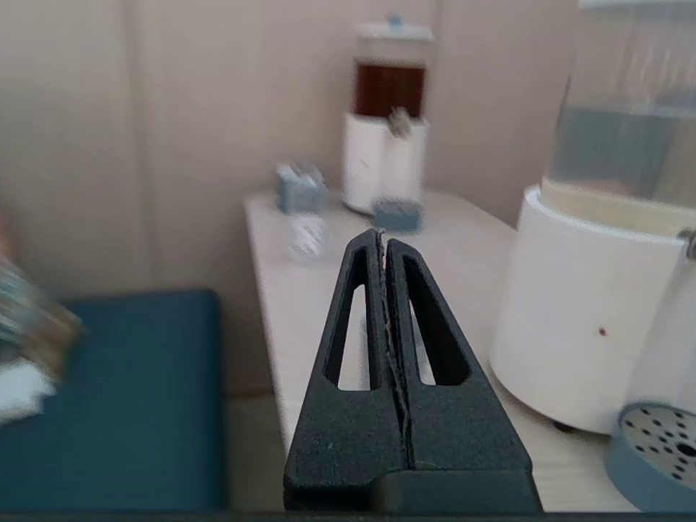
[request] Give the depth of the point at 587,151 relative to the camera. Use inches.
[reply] 17.9in
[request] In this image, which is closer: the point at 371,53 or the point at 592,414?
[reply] The point at 592,414
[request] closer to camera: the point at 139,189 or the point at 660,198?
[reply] The point at 660,198
